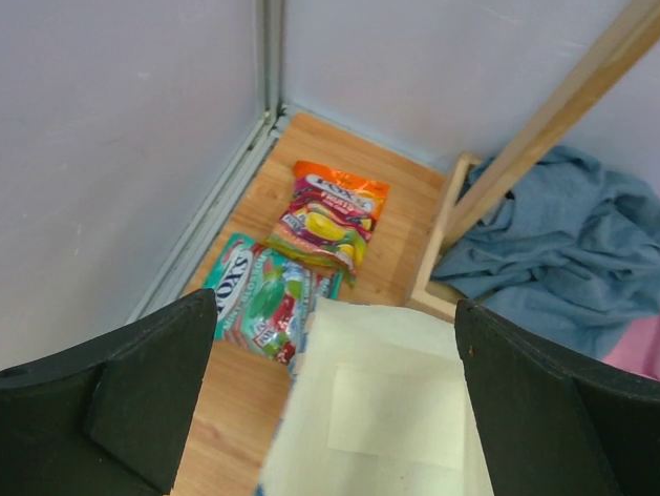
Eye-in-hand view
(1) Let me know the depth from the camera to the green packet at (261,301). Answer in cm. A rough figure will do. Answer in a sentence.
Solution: From where the picture was taken, the green packet at (261,301) is about 46 centimeters away.
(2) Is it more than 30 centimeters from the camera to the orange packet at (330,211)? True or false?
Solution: true
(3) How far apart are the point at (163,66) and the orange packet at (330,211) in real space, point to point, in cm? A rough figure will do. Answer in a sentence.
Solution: The real-world distance between the point at (163,66) and the orange packet at (330,211) is approximately 24 centimeters.
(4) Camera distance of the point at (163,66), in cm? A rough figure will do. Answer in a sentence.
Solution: The z-distance from the camera to the point at (163,66) is 38 centimeters.
